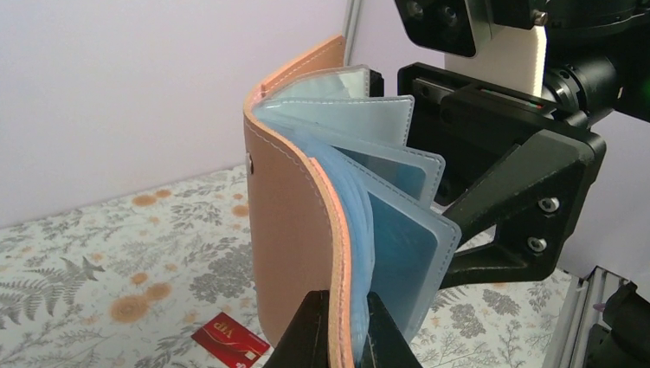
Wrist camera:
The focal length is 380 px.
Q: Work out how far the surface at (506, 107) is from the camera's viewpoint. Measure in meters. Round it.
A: 0.15 meters.
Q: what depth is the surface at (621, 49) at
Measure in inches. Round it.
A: 8 inches.
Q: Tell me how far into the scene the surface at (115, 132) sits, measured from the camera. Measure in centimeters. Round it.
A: 65 centimeters.
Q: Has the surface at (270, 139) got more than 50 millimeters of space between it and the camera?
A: Yes.
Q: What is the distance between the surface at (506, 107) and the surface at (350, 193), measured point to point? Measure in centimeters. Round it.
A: 10 centimeters.
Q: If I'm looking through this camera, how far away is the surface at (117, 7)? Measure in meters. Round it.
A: 0.57 meters.
